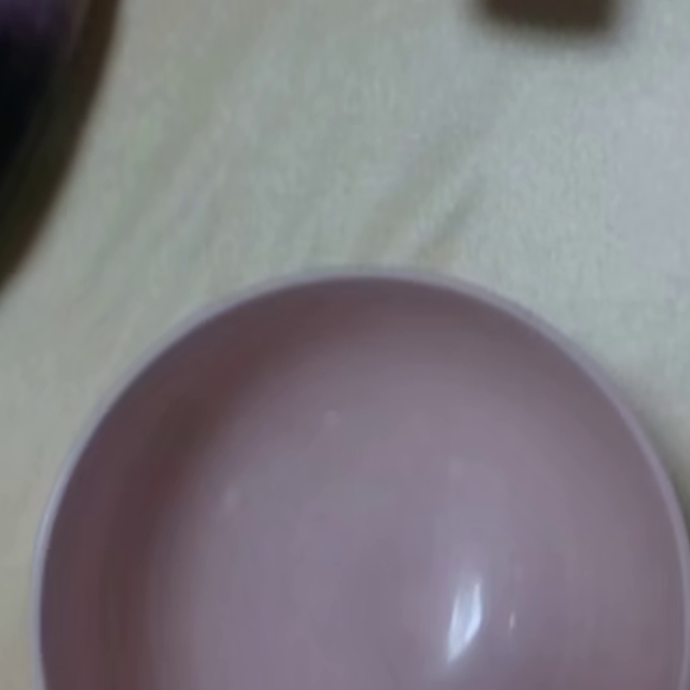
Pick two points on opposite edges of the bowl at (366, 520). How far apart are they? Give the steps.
Actual size ≈ 14.3 cm
Opposite edges: (46, 514), (680, 514)
Apparent size = 680 − 46 = 634 px
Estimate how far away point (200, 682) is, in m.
0.343
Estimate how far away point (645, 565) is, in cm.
31.3
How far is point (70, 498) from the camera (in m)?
0.300
